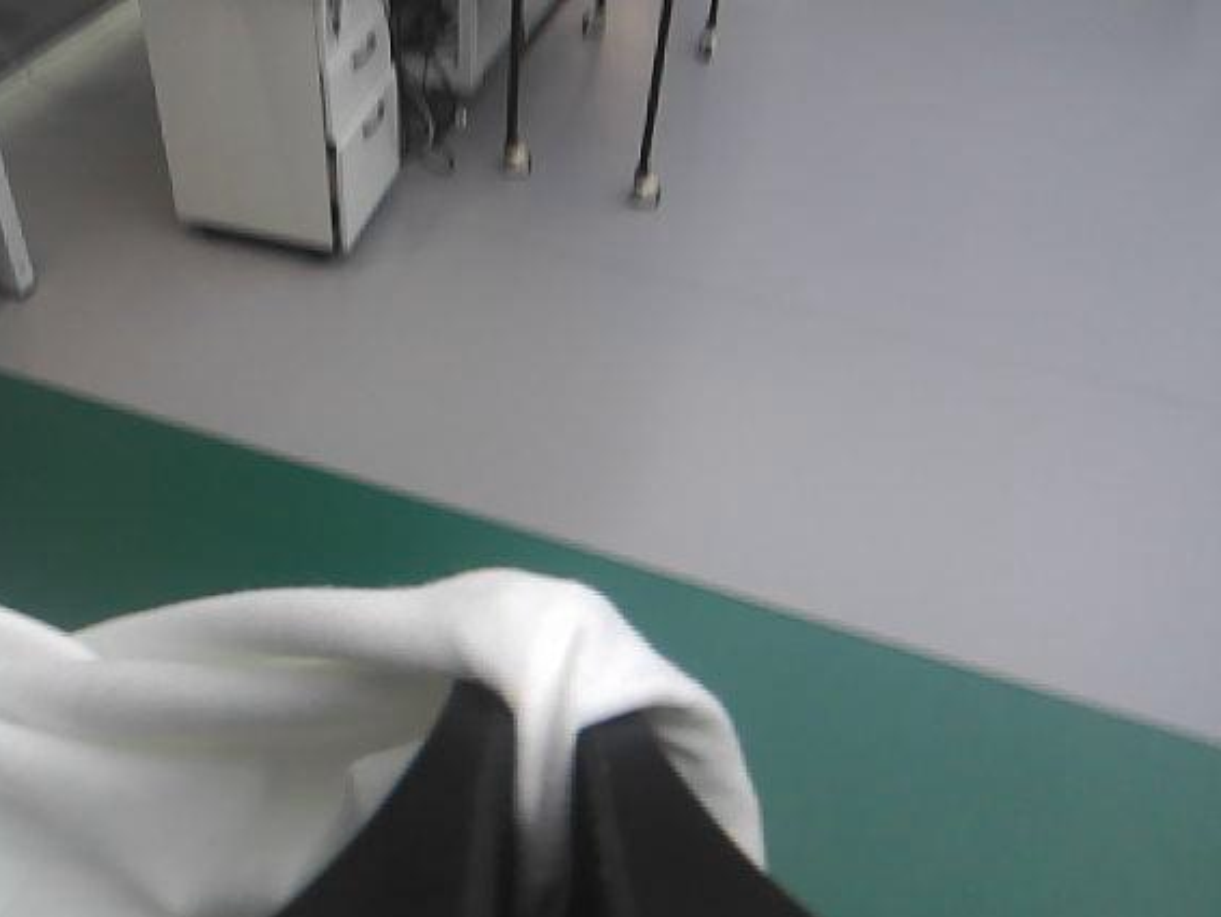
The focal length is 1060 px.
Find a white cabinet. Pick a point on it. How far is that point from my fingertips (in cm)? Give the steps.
Where the fingertips would meet: at (540, 748), depth ≈ 12.2 cm
White cabinet: at (270, 108), depth ≈ 220.8 cm
Forward = object depth - fingertip depth = 220.8 - 12.2 = 208.6 cm
Right of the fingertips ≈ -53.2 cm
Down from the fingertips ≈ -77.2 cm
Straight-line distance = sqrt(forward^2 + right^2 + down^2) = sqrt(208.6^2 + (-53.2)^2 + (-77.2)^2) = 228.7 cm
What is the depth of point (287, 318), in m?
2.266
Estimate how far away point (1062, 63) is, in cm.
323.9
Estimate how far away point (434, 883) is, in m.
0.077
